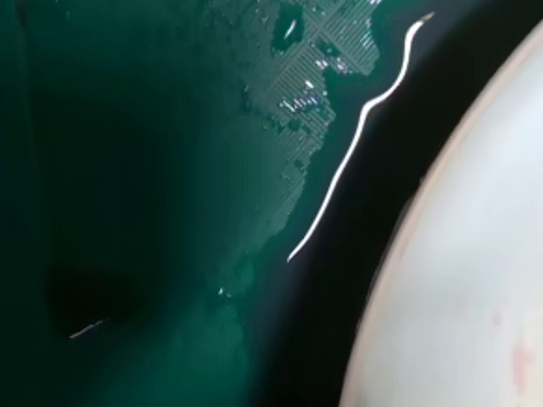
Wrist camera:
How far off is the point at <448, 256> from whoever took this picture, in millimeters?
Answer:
88 millimeters
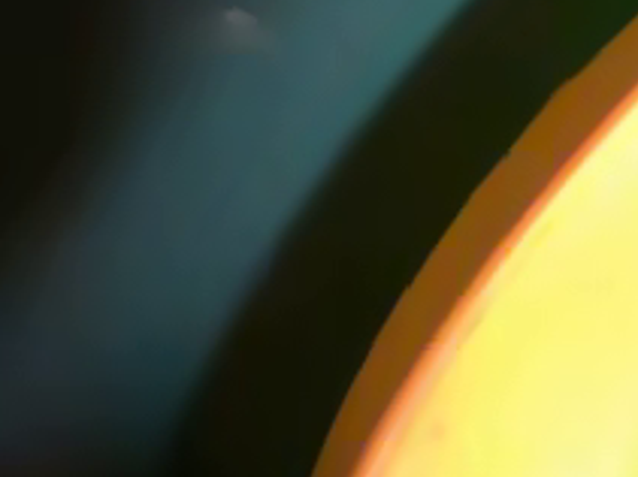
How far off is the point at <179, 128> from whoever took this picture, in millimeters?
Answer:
76 millimeters
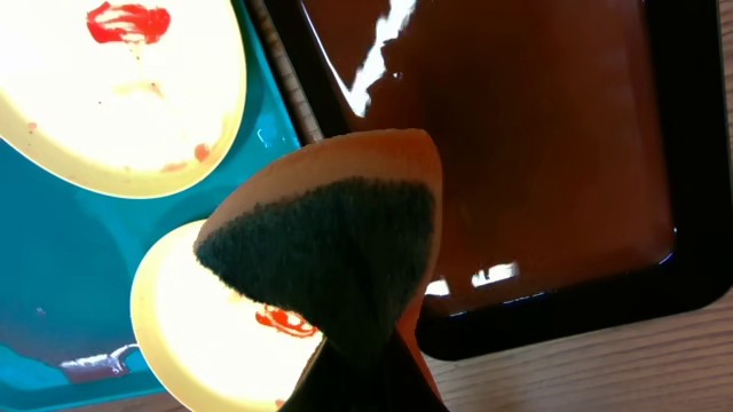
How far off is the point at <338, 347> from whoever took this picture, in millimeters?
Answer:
71 millimeters
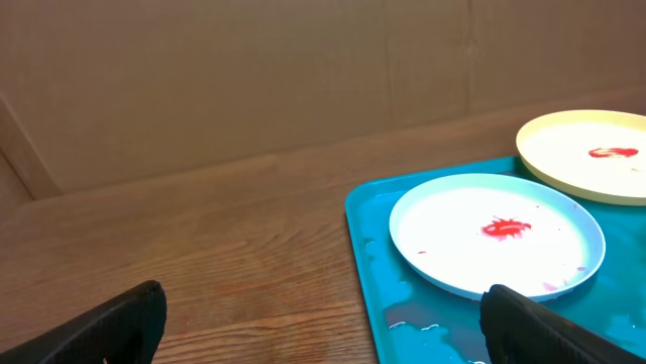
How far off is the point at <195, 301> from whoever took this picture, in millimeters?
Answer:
331 millimeters
